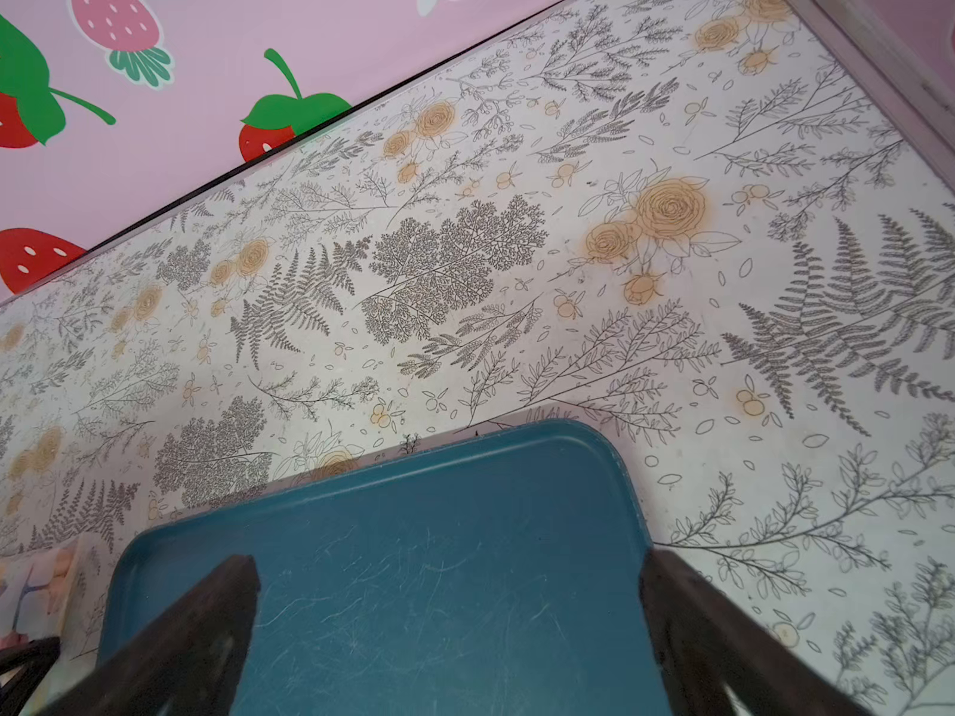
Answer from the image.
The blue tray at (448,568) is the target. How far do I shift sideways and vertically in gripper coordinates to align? left by 0.001 meters and down by 0.116 meters
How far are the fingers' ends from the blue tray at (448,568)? 0.146 meters
